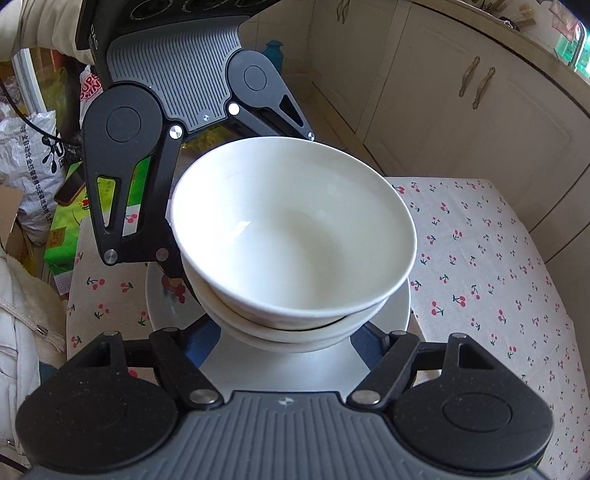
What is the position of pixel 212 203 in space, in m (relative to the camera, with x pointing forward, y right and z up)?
(0.131, -0.036, 0.024)

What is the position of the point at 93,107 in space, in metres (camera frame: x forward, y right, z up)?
(0.088, -0.086, 0.065)

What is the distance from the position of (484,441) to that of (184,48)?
18.6 cm

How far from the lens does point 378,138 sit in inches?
39.75

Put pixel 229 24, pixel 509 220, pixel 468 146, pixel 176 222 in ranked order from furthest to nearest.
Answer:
pixel 468 146, pixel 509 220, pixel 229 24, pixel 176 222

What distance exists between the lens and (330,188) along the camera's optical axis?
0.149 meters

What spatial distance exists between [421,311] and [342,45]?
1332 mm

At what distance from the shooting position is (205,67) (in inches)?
4.75

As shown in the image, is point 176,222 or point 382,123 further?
point 382,123

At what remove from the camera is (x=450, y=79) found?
1.893ft

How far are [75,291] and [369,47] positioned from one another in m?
1.232

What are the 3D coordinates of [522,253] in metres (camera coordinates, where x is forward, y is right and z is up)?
(0.285, 0.339, 0.000)

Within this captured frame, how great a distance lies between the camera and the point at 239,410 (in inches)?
2.04

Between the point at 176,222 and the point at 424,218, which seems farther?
the point at 424,218

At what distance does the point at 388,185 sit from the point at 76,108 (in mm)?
1335

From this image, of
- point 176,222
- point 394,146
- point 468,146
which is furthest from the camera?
point 394,146

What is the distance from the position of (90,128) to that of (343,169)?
13.0cm

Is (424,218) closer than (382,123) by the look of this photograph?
Yes

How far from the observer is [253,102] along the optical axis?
148mm

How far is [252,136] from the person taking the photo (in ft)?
0.516

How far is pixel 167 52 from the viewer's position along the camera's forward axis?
10.3 cm

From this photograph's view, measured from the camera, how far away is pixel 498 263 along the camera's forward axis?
0.880ft

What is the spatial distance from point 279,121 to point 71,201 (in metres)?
0.613
